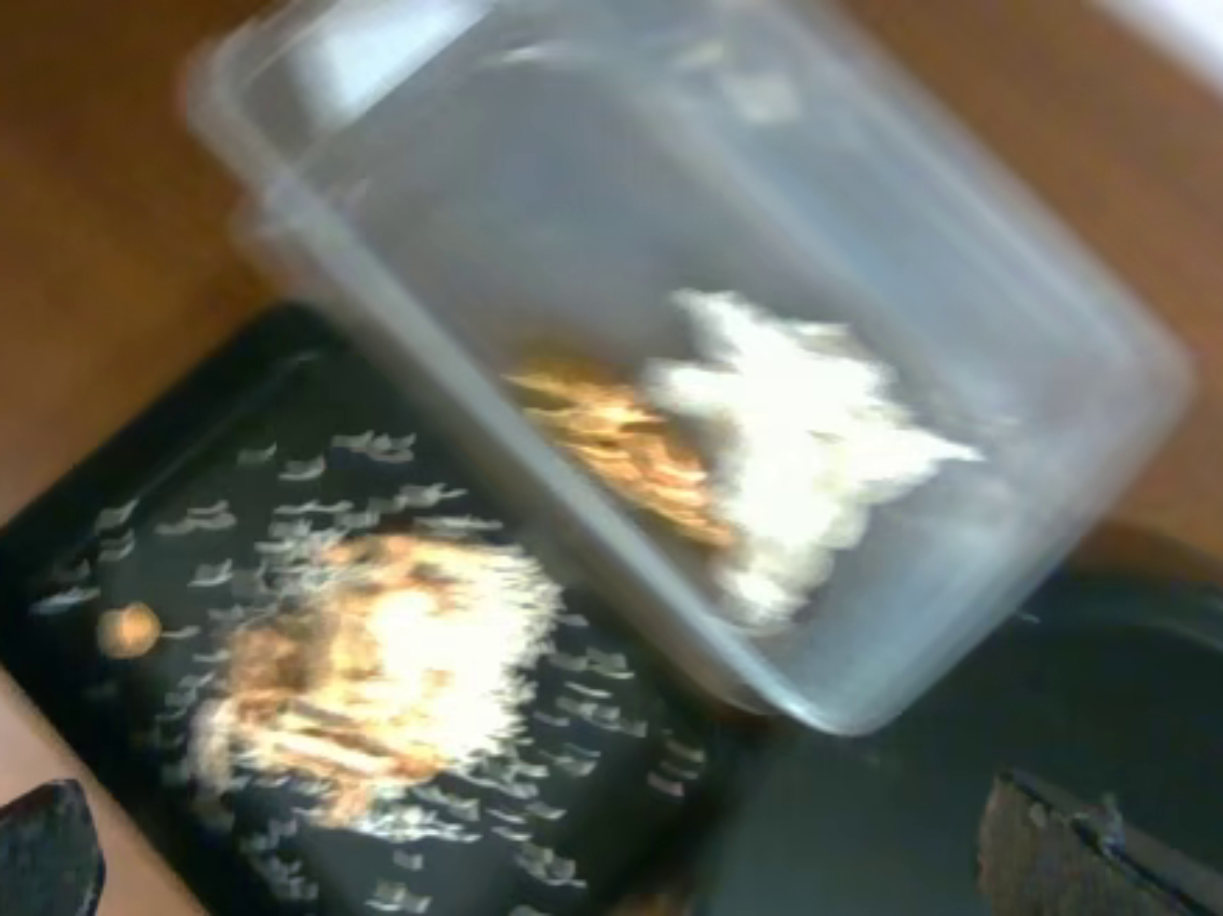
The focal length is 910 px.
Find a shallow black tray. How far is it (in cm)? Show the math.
Pixel: (286, 392)
Edge pixels: (163, 851), (526, 528)
Size in the image = sqrt((526 - 163)^2 + (851 - 528)^2) = 486 px
True size: about 19.4 cm
Depth = focal length * true size / size in the image = 910 * 19.4 / 486 = 36.3 cm
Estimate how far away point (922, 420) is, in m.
0.40
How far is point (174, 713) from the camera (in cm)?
37.3
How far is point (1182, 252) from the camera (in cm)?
43.2
